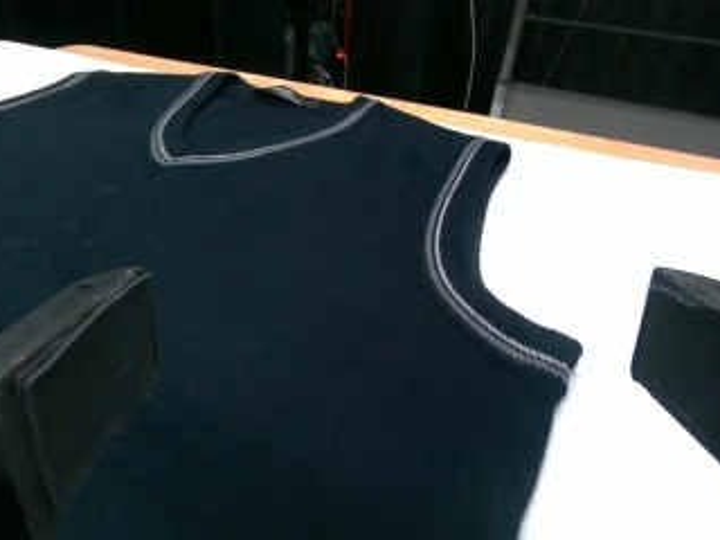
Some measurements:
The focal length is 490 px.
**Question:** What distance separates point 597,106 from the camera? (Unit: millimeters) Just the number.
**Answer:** 1454

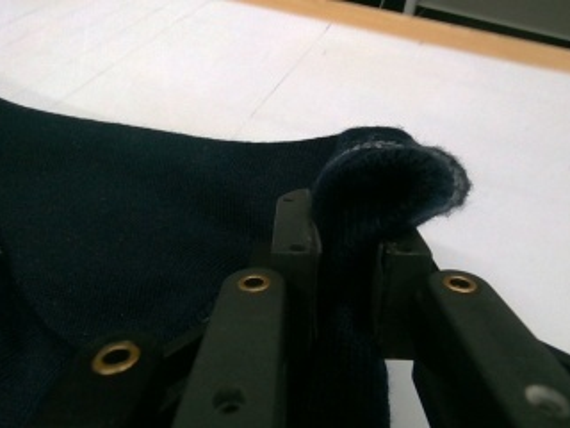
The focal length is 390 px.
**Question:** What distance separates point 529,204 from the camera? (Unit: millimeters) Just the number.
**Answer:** 198

